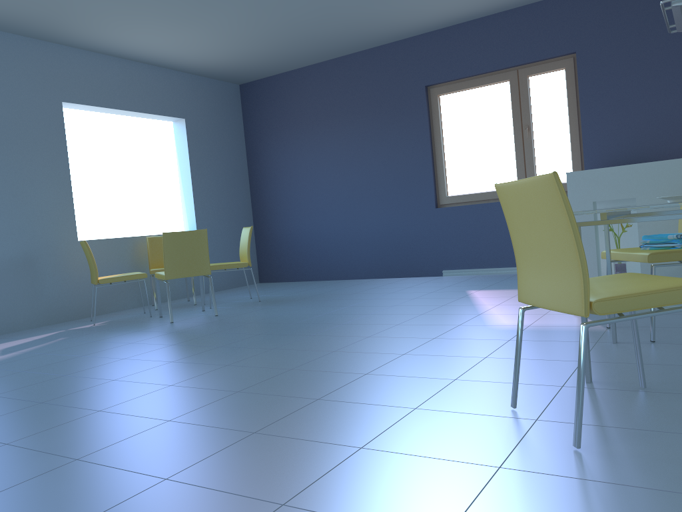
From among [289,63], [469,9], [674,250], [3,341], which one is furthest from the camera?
[289,63]

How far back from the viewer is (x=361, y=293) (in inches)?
211

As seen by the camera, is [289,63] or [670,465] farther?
[289,63]

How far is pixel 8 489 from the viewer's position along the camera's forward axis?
5.19 ft

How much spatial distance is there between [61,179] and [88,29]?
132 cm

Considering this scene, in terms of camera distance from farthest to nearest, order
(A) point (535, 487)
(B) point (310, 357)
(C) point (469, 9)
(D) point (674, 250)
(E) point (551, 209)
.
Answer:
(C) point (469, 9)
(B) point (310, 357)
(D) point (674, 250)
(E) point (551, 209)
(A) point (535, 487)

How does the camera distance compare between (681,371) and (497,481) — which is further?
(681,371)

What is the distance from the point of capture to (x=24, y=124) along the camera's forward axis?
199 inches

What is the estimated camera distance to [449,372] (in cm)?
234

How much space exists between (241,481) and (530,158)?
486cm

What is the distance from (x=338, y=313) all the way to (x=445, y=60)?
311cm

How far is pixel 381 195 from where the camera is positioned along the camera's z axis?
255 inches

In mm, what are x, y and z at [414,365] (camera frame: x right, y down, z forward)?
(312, 464, 2502)

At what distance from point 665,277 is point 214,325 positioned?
3130 mm

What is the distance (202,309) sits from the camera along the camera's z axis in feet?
16.8

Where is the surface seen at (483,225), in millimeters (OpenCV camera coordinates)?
(1418, -309, 5890)

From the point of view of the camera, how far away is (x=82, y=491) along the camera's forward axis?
1.52 meters

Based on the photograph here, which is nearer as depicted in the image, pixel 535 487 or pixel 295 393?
pixel 535 487

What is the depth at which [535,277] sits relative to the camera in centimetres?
167

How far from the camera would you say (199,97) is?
6801mm

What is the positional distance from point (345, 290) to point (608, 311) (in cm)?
428

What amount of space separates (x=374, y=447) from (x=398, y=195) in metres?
4.90

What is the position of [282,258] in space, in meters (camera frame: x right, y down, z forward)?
(-0.73, 0.03, 7.28)
